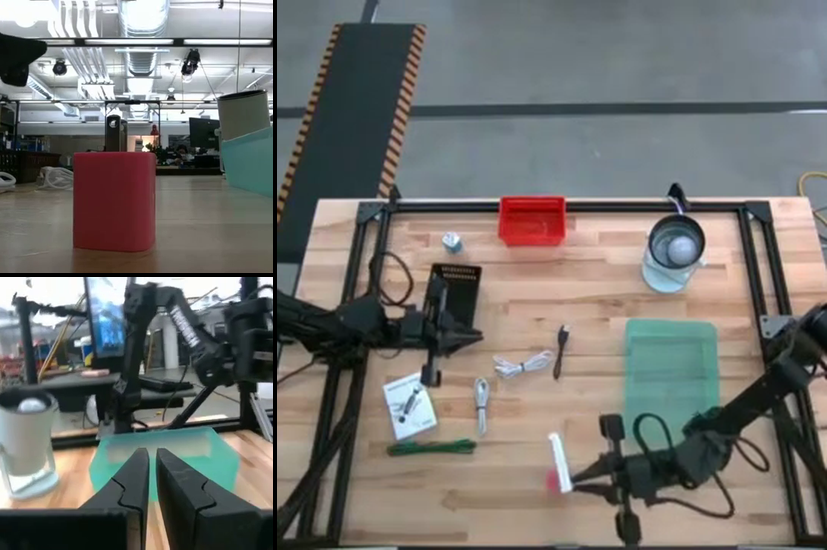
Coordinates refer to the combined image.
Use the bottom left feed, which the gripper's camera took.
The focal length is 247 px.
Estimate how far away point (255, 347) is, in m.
0.358
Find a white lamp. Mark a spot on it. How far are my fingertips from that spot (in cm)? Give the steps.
Where the fingertips would meet: at (152, 460), depth ~ 11.0 cm
White lamp: at (25, 448), depth ~ 53.9 cm
Forward = object depth - fingertip depth = 53.9 - 11.0 = 42.9 cm
Right of the fingertips ~ -24.0 cm
Down from the fingertips ~ 4.9 cm
Total distance = sqrt(forward**2 + right**2 + down**2) = sqrt(42.9**2 + (-24.0)**2 + 4.9**2) = 49.4 cm
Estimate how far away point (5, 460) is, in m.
0.550
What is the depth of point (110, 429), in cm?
66.7
